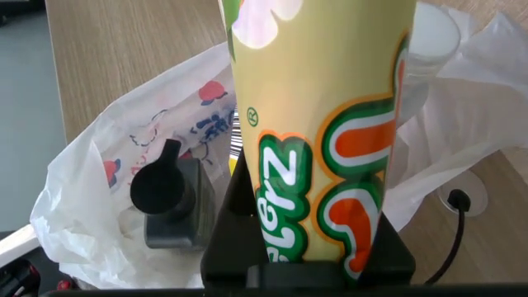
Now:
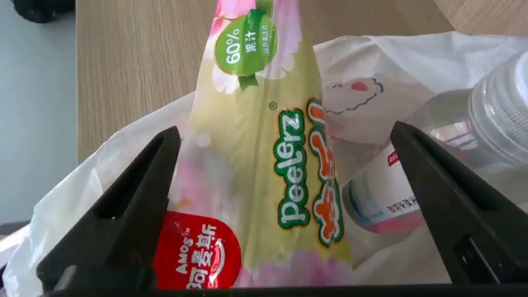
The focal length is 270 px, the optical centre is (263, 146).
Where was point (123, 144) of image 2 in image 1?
[116, 115]
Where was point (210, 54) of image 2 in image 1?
moved
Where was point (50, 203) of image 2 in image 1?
[60, 164]
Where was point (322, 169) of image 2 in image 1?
moved
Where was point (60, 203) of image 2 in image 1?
[68, 164]
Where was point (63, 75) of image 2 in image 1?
[20, 81]
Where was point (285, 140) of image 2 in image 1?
moved
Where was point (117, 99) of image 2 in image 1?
[98, 86]
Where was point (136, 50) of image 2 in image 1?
[112, 41]
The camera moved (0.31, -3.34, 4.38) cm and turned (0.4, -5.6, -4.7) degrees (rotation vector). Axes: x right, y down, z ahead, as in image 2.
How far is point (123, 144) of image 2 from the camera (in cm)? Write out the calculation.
Match in image 1: (116, 115)
Lens distortion: small
With the camera's turn undone = (116, 115) rotated by (-0.4, 5.6, 4.7) degrees = (151, 108)
Parallax in y = 108 - 144 = -36 px
Pixels from centre = 108 - 146 = -38 px
Depth = (focal length * move down - pixels from centre * move ahead) / parallax = (270 * (-3.34) - (-38) * 4.38) / (-36) = (-901.8 - (-166.44)) / (-36) = -735.36 / (-36) = 20.4 cm
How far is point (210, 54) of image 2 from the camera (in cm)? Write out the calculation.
Match in image 1: it moved, so can't triangulate
Estimated depth ≈ 15.2 cm
